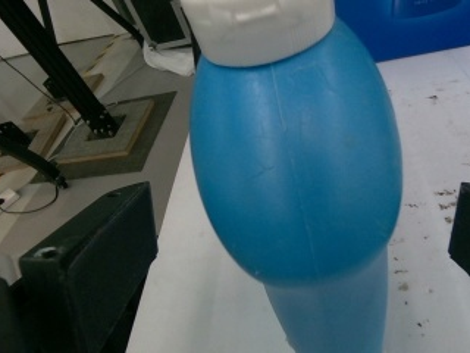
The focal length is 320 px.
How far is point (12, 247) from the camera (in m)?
1.237
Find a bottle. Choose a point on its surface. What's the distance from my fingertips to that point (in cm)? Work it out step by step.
Where the fingertips would meet: at (298, 194), depth ≈ 11.2 cm
Bottle: at (293, 162), depth ≈ 6.5 cm
Ahead = object depth − fingertip depth = 6.5 − 11.2 = -4.7 cm
Right of the fingertips ≈ -0.5 cm
Down from the fingertips ≈ -0.9 cm
Total distance = √(ahead² + right² + down²) = √((-4.7)² + (-0.5)² + (-0.9)²) = 4.8 cm
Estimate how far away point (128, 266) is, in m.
0.077
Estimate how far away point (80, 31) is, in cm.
262.7
